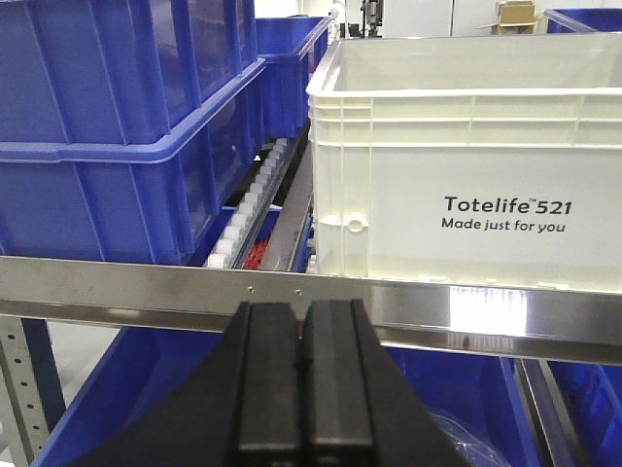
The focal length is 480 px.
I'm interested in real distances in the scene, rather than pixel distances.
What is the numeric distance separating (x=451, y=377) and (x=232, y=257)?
1.896 feet

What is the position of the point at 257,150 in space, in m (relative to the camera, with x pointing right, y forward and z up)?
(-0.074, 0.865, 0.113)

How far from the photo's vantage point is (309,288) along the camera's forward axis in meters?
0.454

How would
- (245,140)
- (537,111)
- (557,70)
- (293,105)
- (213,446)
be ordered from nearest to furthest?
(213,446)
(537,111)
(557,70)
(245,140)
(293,105)

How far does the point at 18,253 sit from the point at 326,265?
1.222 ft

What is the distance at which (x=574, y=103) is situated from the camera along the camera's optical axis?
38.9 cm

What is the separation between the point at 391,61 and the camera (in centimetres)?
67.3

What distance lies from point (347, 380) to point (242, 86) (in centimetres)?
69.5

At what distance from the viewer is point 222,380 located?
0.278ft

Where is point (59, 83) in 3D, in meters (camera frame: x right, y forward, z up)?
(-0.232, 0.472, 0.126)

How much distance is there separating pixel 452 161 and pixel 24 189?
44.9 centimetres

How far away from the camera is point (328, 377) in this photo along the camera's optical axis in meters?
0.087

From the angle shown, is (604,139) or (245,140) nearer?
(604,139)

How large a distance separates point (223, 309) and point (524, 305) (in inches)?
11.53

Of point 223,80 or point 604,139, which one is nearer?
point 604,139

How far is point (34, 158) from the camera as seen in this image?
1.627 ft

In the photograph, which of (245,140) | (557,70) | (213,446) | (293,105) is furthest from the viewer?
(293,105)

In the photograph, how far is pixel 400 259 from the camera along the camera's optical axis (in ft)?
1.579

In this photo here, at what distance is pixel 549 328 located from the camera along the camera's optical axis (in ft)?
1.361

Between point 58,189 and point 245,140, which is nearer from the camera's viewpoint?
point 58,189

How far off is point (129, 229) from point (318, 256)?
217 millimetres

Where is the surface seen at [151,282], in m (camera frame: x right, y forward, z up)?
(-0.160, 0.526, -0.076)

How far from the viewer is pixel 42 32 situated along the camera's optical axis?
45.0cm
